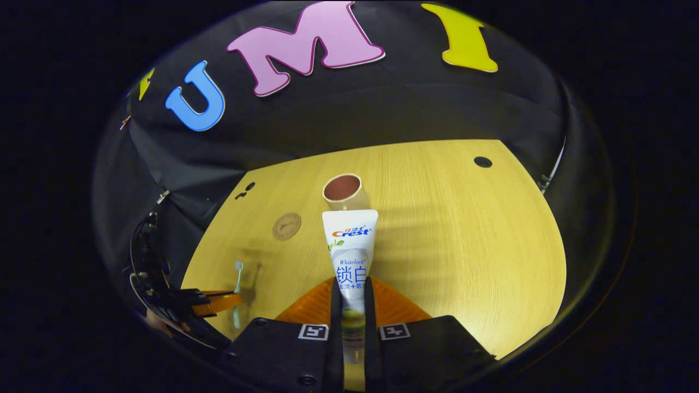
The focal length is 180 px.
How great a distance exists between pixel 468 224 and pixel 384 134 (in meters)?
0.385

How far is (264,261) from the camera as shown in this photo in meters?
0.370

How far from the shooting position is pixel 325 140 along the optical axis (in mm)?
553

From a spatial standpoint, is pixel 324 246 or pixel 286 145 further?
pixel 286 145

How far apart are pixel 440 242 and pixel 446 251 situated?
0.078 ft

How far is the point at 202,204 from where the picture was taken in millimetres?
757

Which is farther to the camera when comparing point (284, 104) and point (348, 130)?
point (348, 130)

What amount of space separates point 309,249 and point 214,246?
1.354 feet

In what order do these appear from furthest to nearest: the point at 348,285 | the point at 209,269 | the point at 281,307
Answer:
the point at 209,269
the point at 281,307
the point at 348,285

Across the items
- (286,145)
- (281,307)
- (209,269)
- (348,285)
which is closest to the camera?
(348,285)

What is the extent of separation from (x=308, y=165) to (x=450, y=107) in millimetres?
527

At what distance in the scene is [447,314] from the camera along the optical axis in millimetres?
185

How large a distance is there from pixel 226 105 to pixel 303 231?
1.710 feet

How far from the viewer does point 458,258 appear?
0.245 meters

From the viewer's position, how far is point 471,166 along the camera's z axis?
0.380m

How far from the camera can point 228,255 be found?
41.9 cm

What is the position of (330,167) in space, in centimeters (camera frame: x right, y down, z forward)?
(-6.4, -12.9, 57.1)

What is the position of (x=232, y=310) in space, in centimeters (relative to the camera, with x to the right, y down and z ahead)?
(-29.3, 30.7, 27.8)

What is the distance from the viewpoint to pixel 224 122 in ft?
1.456

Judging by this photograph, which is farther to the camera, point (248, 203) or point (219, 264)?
point (248, 203)

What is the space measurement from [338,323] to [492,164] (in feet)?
1.739

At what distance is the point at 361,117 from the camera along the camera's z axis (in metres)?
0.453

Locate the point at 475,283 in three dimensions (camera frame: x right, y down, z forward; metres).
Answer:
(0.205, 0.152, 0.201)
